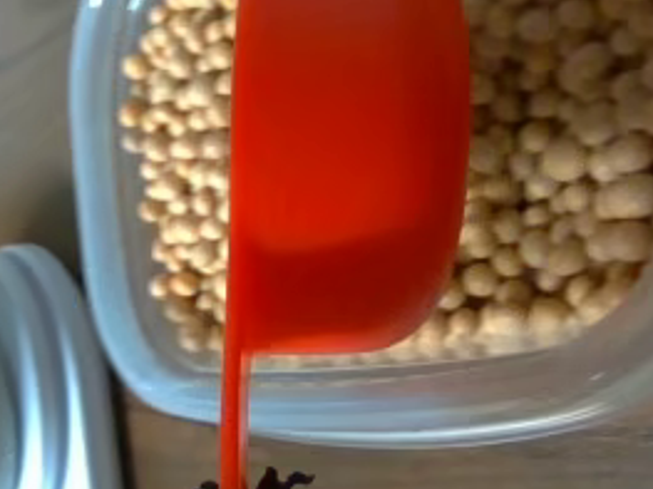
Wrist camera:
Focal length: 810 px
What's the camera depth reading for the spot at (x=127, y=18)? I need it in centimeters. Return JSON. -> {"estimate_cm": 20}
How far does the camera sit from the spot at (x=612, y=242)? I need it in centimeters. Return JSON. -> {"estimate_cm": 14}
Give me the depth of the spot at (x=351, y=381). I need it in centimeters. Return JSON. -> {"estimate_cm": 14}
The spot at (x=182, y=177) and the spot at (x=199, y=398): which is further from the camera? Return JSON. -> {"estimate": "spot at (x=182, y=177)"}
Depth reading at the spot at (x=180, y=167)? I need it in centimeters. Return JSON. -> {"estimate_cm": 20}
I need the actual distance from the spot at (x=351, y=381) to the spot at (x=612, y=242), not the on-screen one. I need it in centimeters. Return JSON. -> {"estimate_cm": 5}
Tell me the distance from the viewpoint to the spot at (x=579, y=326). I need it in centimeters. Return JSON. -> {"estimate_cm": 14}
